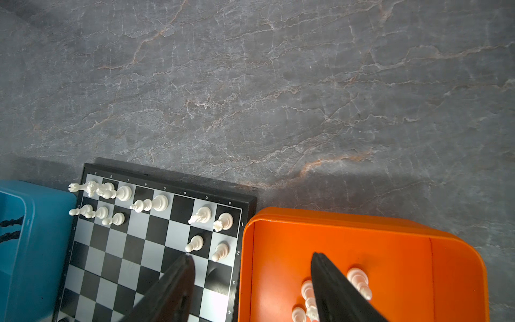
If the camera pans right, does the orange tray at (424, 270) leave the frame earlier or later than whatever is at the centre right now?
=> later
To drop the orange tray at (424, 270) out of the shot soonest, which way should the camera pan, right or left?
=> left
